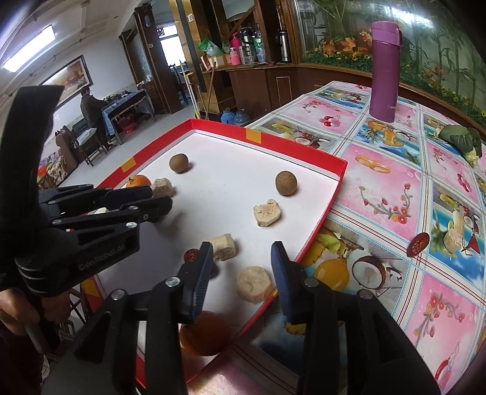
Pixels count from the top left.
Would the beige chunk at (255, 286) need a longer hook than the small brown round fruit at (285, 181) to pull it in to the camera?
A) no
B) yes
A

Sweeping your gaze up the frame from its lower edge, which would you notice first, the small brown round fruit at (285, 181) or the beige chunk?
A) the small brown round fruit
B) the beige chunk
B

